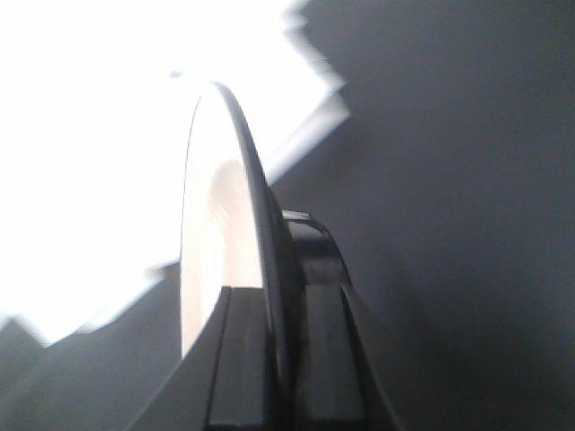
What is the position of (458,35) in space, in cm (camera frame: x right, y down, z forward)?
(13.5, -13.1, 35.3)

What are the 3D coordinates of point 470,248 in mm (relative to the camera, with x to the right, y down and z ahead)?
(112, 29, 274)

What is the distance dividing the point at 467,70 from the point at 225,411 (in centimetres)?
32.6

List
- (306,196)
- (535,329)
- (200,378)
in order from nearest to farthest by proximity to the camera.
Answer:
1. (200,378)
2. (535,329)
3. (306,196)

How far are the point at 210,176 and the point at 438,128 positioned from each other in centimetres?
19.0

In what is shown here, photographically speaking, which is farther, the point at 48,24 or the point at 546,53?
the point at 48,24

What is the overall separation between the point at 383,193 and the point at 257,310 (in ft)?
0.831

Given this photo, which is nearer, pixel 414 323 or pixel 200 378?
pixel 200 378

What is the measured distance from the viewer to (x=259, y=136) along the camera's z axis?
0.386 metres

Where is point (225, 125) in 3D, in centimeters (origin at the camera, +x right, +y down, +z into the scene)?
(-2.3, -2.8, 16.1)

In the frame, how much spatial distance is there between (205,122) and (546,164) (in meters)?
0.203

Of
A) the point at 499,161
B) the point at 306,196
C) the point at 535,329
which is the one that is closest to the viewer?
the point at 535,329

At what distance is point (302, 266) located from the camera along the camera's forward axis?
0.123 m

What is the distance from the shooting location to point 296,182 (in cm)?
42.3

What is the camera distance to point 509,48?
0.315 metres

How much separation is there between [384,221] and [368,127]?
104 mm

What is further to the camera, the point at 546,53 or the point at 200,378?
the point at 546,53

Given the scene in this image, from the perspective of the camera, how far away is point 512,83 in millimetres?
302

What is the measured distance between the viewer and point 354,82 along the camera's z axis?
1.414ft

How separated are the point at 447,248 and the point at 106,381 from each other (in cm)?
41.7

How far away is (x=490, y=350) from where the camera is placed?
0.811 feet

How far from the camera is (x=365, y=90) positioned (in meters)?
0.416

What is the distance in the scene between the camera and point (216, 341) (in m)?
0.092
